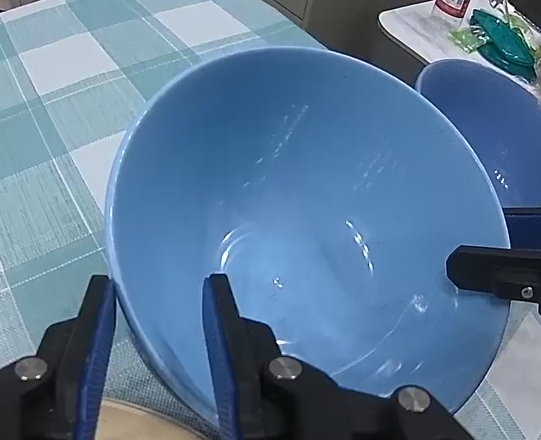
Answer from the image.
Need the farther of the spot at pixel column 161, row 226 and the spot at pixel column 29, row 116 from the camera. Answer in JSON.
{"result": "spot at pixel column 29, row 116"}

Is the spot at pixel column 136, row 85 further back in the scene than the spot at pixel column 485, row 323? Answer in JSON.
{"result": true}

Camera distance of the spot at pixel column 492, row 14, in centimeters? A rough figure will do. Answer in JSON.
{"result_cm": 82}

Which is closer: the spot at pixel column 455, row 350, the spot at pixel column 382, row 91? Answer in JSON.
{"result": "spot at pixel column 455, row 350"}

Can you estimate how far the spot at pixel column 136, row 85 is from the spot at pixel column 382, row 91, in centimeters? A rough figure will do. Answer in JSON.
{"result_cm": 22}

